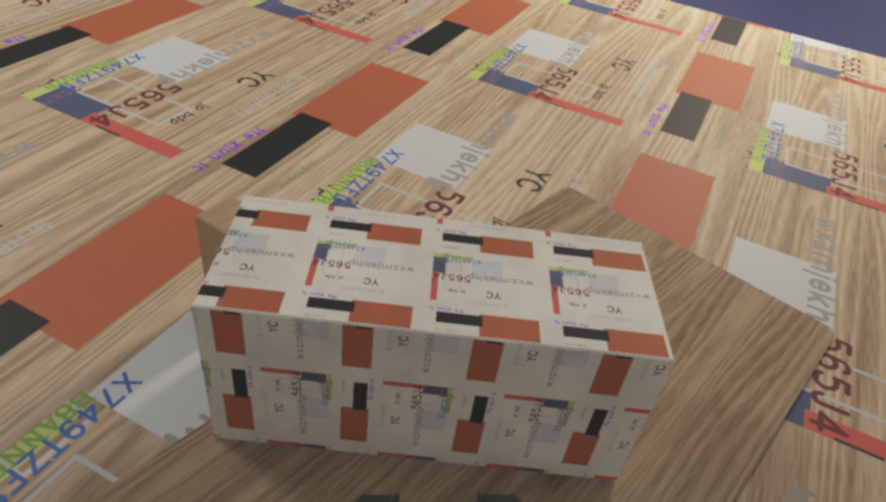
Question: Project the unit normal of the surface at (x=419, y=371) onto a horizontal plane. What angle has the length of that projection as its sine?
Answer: 90°

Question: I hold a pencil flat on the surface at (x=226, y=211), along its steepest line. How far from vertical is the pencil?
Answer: 90°

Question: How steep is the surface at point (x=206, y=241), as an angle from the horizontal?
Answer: 90°

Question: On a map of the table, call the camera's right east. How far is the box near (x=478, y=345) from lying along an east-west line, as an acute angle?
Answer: 3°

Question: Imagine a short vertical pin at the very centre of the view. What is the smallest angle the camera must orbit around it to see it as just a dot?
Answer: 50°

